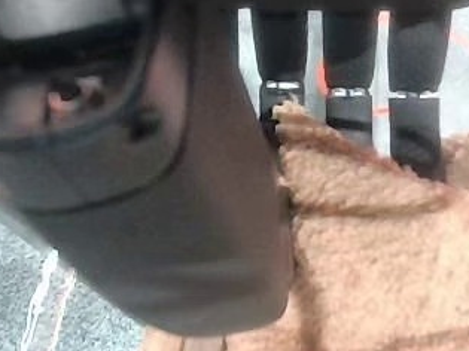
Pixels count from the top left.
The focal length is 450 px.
> Compute the depth of the spot at pixel column 213, row 333 in camera coordinates. (Unit: mm)
About 96 mm.
> Find how much deeper the spot at pixel column 416, row 70 is than the spot at pixel column 94, row 194 in this image. (Unit: mm)
About 49 mm.
> Would the spot at pixel column 249, row 115 be farther from the viewpoint than the spot at pixel column 418, row 42?
No.
> Tell me how far into the scene the spot at pixel column 343, row 250 sits, measured from the camera. (Unit: mm)
About 108 mm.
> Compute the depth of the spot at pixel column 264, row 2 in camera coordinates. (Unit: mm)
About 68 mm.
